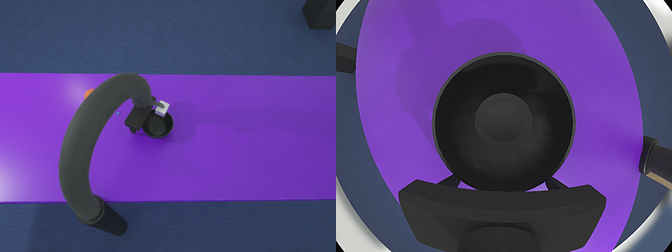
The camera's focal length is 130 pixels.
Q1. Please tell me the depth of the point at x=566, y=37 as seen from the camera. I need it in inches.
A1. Roughly 5.0 inches

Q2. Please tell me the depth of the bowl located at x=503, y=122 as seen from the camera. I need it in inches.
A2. Roughly 5.4 inches

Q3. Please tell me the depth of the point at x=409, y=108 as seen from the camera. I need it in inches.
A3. Roughly 5.4 inches

